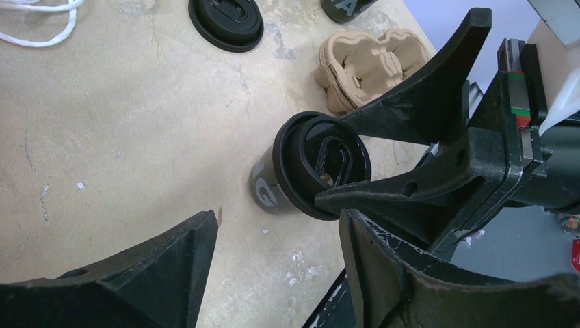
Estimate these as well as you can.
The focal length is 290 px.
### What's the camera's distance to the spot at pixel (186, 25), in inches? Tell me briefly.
Measured from the camera, the spot at pixel (186, 25) is 12.5 inches away.

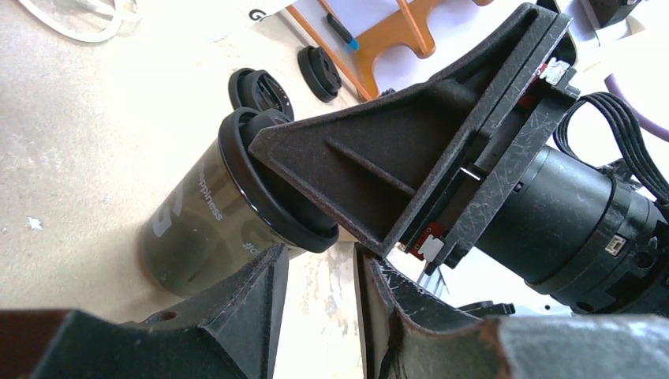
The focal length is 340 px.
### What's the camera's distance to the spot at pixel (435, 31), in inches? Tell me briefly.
Measured from the camera, the spot at pixel (435, 31) is 27.6 inches away.

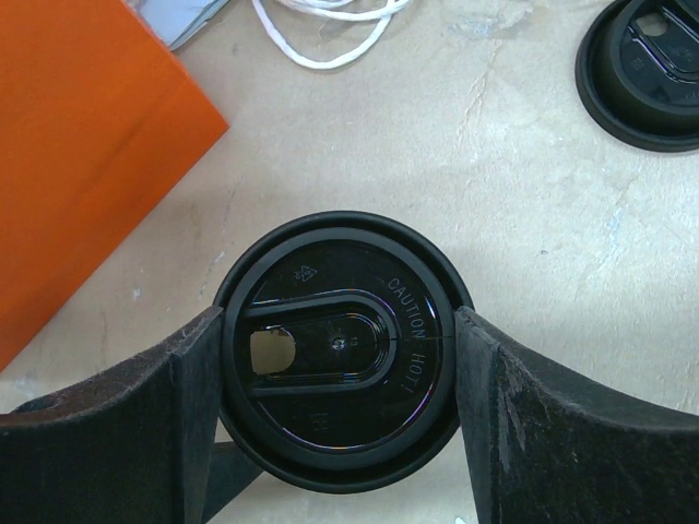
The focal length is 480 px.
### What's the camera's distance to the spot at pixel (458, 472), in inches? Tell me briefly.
Measured from the camera, the spot at pixel (458, 472) is 9.1 inches away.

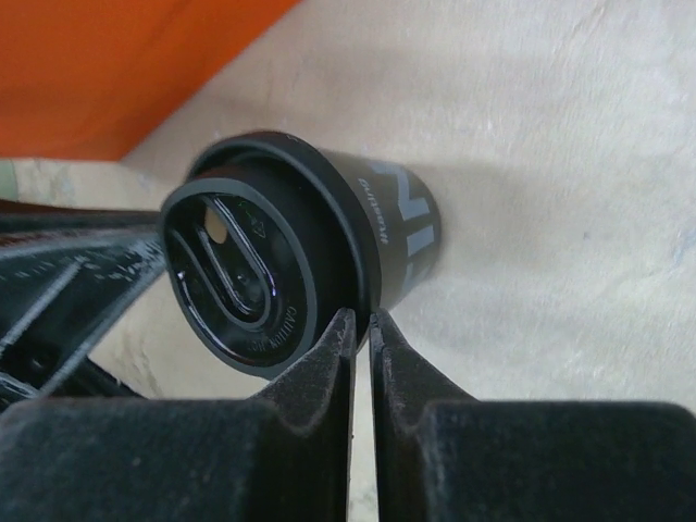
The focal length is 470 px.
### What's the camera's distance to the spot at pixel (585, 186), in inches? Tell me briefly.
Measured from the camera, the spot at pixel (585, 186) is 7.6 inches away.

